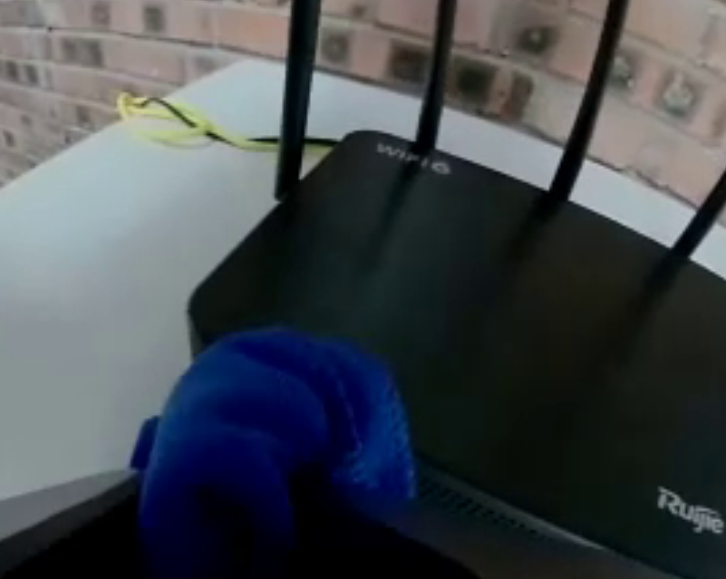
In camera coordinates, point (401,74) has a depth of 418 mm.
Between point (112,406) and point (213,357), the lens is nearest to point (213,357).
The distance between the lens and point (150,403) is 142 mm.
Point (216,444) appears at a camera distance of 76 mm.
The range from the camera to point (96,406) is 134 mm.
